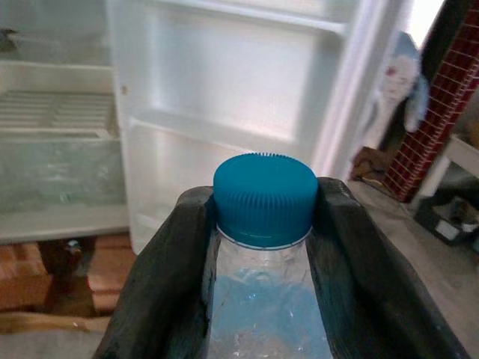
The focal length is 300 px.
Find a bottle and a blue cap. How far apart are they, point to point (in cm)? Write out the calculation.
Bottle: pixel (266, 314), depth ≈ 9.9 cm
Blue cap: pixel (263, 191), depth ≈ 7.9 cm
Gap across the image ≈ 4.2 cm
Depth gap = 9.9 - 7.9 = 2.0 cm
Total distance = sqrt(gap across the image^2 + depth gap^2) = sqrt(4.2^2 + 2.0^2) = 4.7 cm
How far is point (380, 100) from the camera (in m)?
0.60
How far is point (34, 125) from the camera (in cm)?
76.2
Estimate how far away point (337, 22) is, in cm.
37.1
